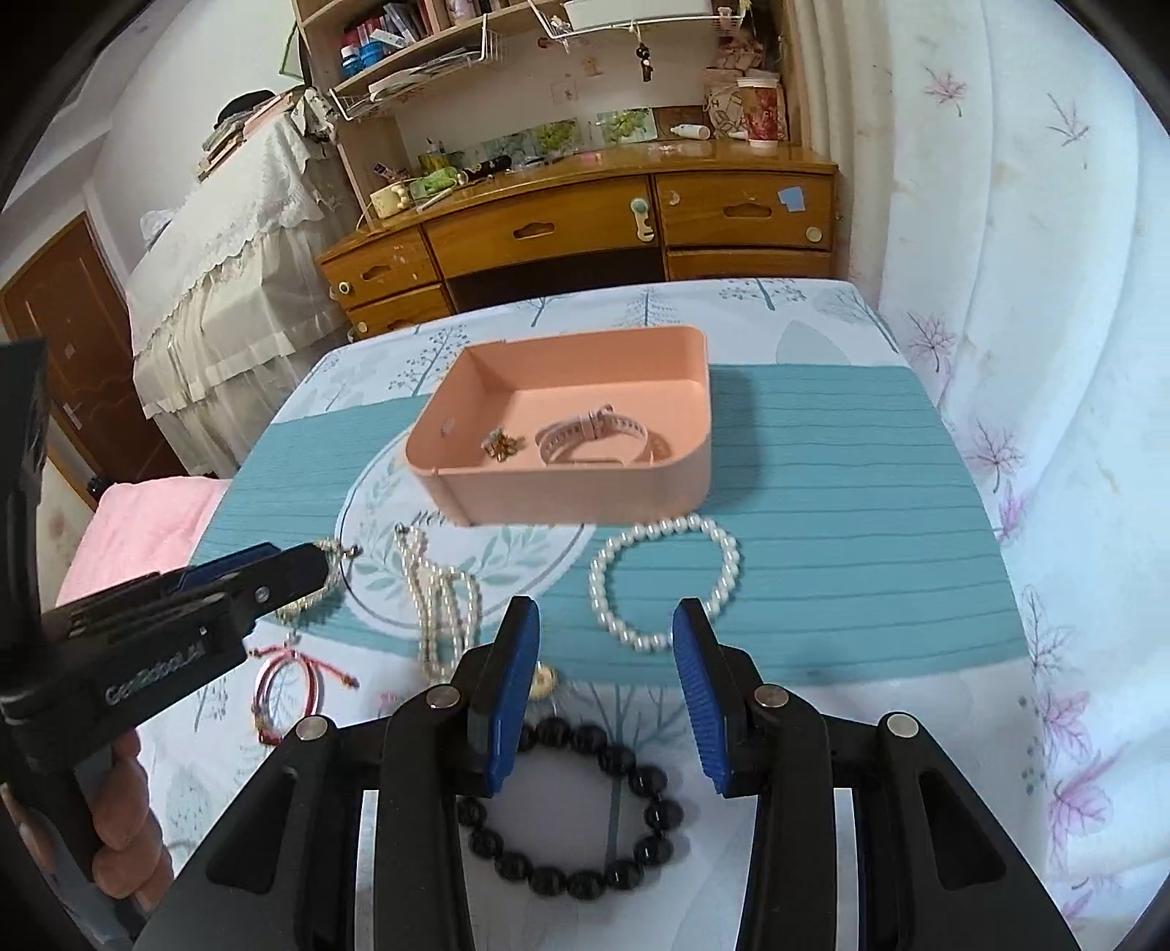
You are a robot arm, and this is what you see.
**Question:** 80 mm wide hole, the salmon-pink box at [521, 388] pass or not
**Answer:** no

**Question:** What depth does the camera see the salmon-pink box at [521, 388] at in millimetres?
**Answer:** approx. 341 mm

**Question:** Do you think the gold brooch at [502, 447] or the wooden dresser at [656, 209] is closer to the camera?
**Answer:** the gold brooch

